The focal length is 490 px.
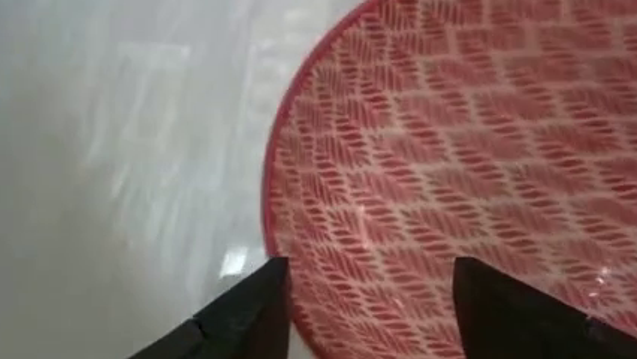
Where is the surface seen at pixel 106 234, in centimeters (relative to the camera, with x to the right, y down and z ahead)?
(-7.8, 2.0, 17.8)

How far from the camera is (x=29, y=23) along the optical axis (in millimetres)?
194

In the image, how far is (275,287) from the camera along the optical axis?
0.09 meters

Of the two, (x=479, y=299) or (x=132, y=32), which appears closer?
(x=479, y=299)

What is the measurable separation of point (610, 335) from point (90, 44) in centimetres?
19.5

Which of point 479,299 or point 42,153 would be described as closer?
point 479,299

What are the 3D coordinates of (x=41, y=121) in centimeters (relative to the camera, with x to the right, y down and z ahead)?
(-10.6, -2.2, 18.7)

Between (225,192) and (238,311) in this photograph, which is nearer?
(238,311)

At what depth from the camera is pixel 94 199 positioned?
181 millimetres

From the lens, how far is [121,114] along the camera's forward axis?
186mm

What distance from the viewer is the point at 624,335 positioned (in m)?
0.07

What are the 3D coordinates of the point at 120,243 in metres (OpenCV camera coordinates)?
(-0.072, 0.023, 0.177)

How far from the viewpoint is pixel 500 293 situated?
0.08m

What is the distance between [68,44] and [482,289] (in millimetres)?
180

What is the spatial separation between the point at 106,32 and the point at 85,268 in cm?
9.1

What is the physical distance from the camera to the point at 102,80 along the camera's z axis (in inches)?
7.42

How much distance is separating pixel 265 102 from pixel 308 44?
2.8 centimetres

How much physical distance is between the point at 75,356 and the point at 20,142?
8.3 centimetres

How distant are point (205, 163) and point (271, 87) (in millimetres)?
38

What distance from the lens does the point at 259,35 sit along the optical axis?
0.616 feet

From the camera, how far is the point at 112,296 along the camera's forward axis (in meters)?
0.17
